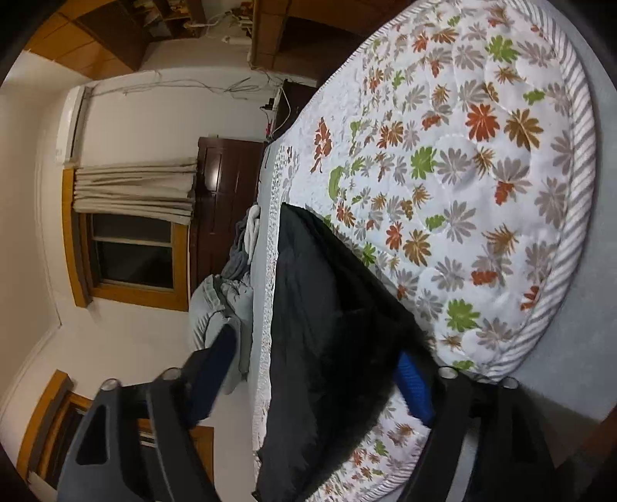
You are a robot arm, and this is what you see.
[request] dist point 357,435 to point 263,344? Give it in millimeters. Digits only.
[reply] 850
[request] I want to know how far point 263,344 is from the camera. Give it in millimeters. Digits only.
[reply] 914
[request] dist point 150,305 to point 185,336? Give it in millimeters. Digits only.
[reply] 537
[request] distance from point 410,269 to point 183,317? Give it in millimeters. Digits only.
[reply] 2697
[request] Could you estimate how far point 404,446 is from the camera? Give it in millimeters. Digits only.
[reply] 82
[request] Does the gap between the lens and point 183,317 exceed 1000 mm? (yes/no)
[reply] Yes
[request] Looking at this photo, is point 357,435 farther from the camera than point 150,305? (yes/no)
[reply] No
